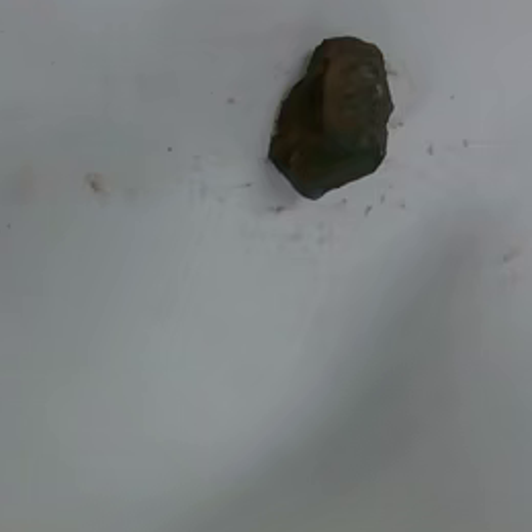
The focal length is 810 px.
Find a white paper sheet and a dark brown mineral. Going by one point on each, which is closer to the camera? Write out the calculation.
White paper sheet: pixel (230, 475), depth ~ 18.5 cm
Dark brown mineral: pixel (332, 117), depth ~ 13.7 cm
Comparison: 13.7 < 18.5
Closer to the camera: dark brown mineral
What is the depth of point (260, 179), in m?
0.162
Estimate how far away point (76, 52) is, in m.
0.151
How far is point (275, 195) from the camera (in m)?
0.163
